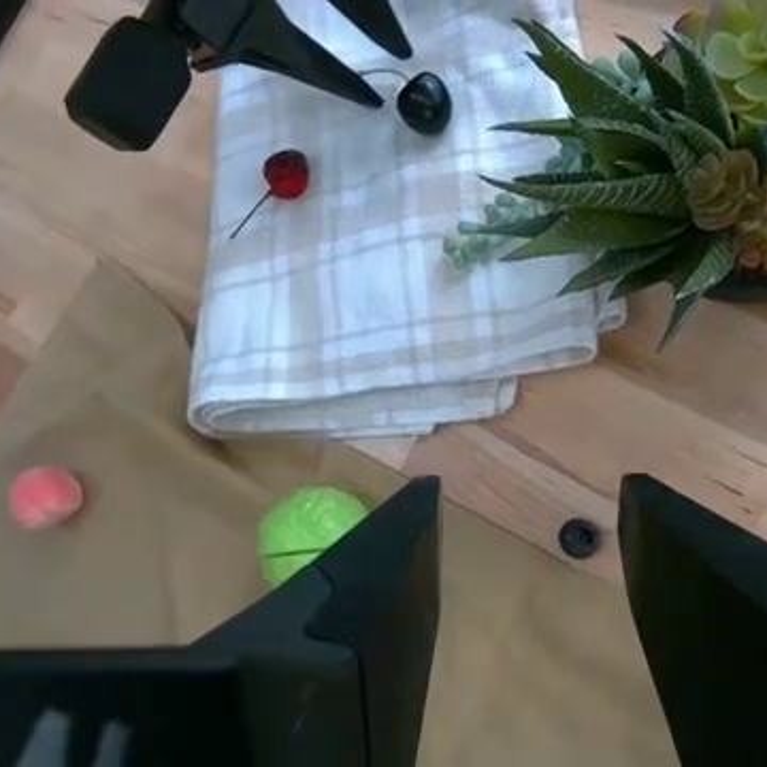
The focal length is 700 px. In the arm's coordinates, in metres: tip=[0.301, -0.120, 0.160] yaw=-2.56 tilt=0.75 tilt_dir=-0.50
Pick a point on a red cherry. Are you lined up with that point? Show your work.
Red cherry: at (286, 171)
Spot straight below the gripper: (679, 556)
Gap right in the picture ~ -0.166 m
Gap up in the picture ~ 0.182 m
Picture right, in the arm's axes = (cos(yaw), sin(yaw)) = (cos(-2.56), sin(-2.56)) = (-0.836, -0.549)
Picture up, in the arm's axes = (-sin(yaw), cos(yaw)) = (0.549, -0.836)
Move = gap right * picture right + gap up * picture up = -0.166 * (-0.836, -0.549) + 0.182 * (0.549, -0.836) = (0.239, -0.061) m
New position = tip + move = (0.301, -0.120) + (0.239, -0.061) = (0.540, -0.181) m
Length of the move = sqrt(0.239**2 + (-0.061)**2) = 0.247 m
Lined up (within 0.02 m)? 0.247 >= 0.02, so no
